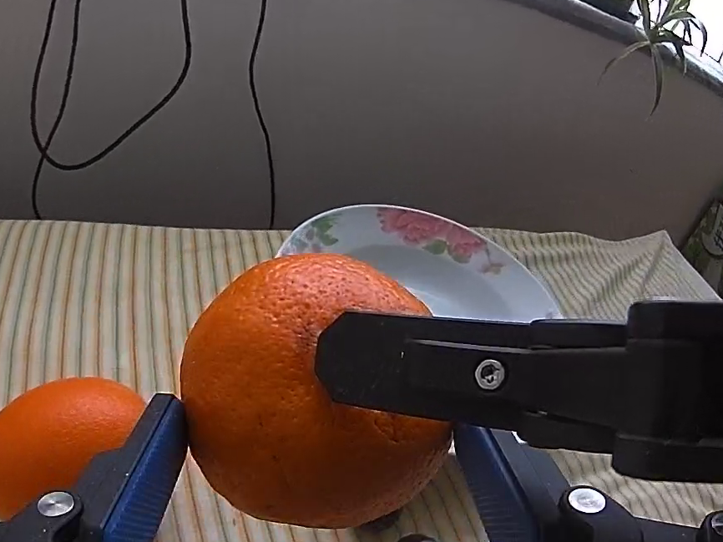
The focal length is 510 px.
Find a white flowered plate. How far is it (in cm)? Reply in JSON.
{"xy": [458, 271], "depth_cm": 32.8}
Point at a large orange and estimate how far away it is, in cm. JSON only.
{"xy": [278, 448], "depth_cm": 10.2}
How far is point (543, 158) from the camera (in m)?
0.564
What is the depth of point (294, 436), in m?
0.102
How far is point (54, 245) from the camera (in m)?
0.283
